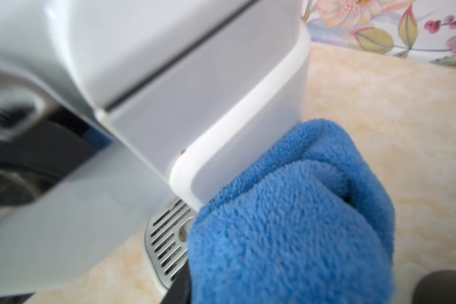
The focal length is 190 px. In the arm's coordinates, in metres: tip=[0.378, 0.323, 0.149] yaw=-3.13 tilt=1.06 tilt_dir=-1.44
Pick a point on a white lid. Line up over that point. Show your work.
White lid: at (118, 34)
Where the gripper would land: (259, 273)
Offset right in the image ≈ -0.007 m
Offset up in the image ≈ 0.028 m
Image right, in the arm's axes = (cos(yaw), sin(yaw)) = (cos(-3.13), sin(-3.13)) = (-1.000, -0.012)
Image up, in the arm's axes = (-sin(yaw), cos(yaw)) = (0.012, -1.000)
Move = offset right × image right + offset up × image up = -0.007 × (-1.000, -0.012) + 0.028 × (0.012, -1.000) = (0.007, -0.028) m
Goal = tip + move = (0.378, 0.323) + (0.007, -0.028) = (0.385, 0.295) m
Length of the move = √(0.007² + (-0.028)²) = 0.029 m
Lined up already (within 0.02 m)? 0.029 ≥ 0.02, so no
